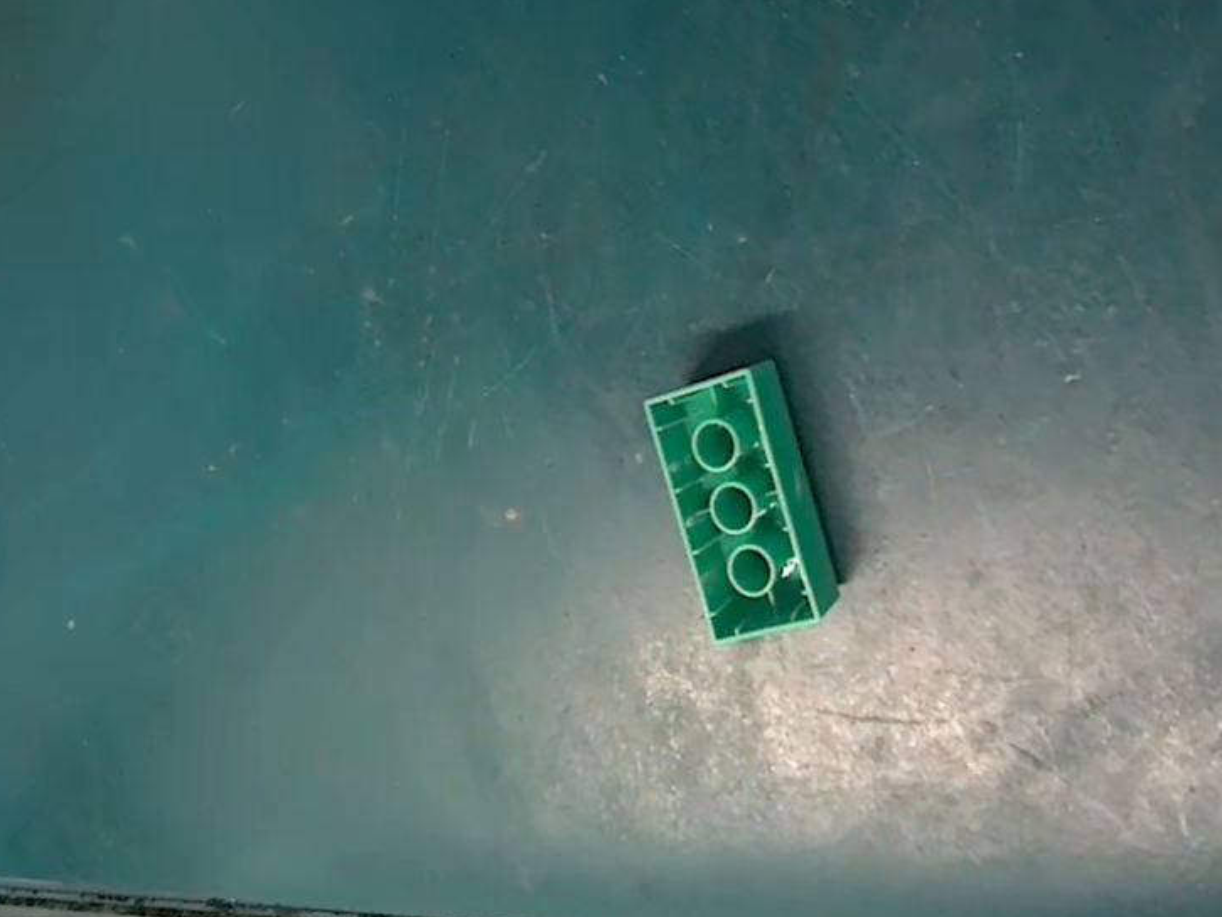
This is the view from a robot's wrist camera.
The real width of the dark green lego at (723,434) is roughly 0.04 m.
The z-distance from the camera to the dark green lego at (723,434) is 0.30 m.
